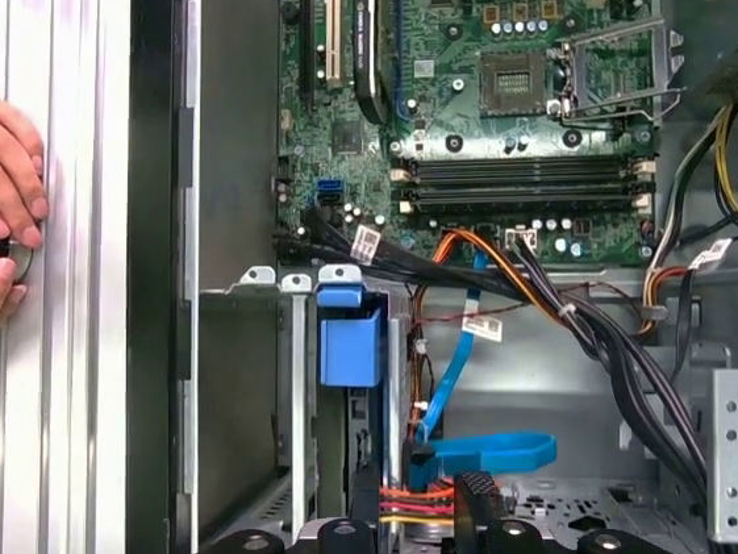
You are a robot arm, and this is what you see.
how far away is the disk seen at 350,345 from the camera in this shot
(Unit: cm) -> 20.7 cm
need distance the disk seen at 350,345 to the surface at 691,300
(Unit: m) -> 0.176 m
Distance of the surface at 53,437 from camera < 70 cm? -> yes
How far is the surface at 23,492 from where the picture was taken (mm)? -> 409 mm
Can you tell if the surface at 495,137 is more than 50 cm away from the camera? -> no
